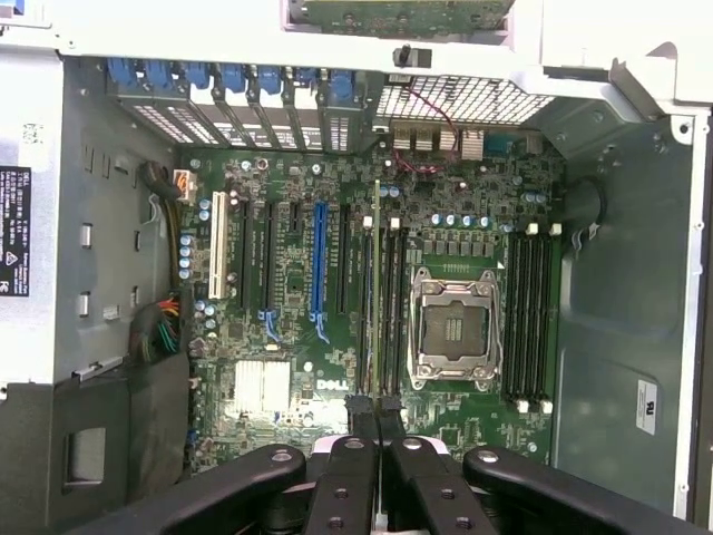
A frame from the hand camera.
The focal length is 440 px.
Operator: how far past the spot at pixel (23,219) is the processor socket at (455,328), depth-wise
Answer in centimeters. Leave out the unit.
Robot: 15.4
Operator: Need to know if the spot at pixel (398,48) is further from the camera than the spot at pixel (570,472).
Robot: nope
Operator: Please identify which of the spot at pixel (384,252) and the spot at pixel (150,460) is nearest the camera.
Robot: spot at pixel (150,460)
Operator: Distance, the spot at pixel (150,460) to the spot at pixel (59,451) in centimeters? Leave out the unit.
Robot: 6.6
